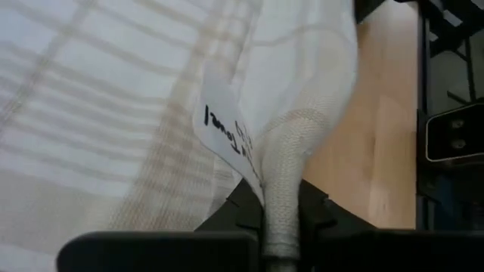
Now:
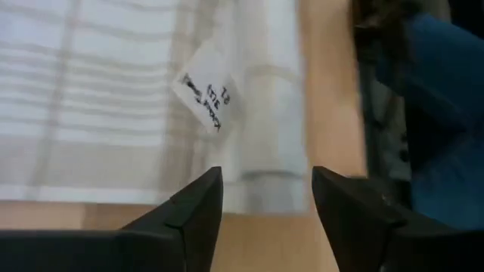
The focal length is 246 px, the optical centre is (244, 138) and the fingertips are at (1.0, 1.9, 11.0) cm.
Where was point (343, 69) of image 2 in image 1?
[402, 186]
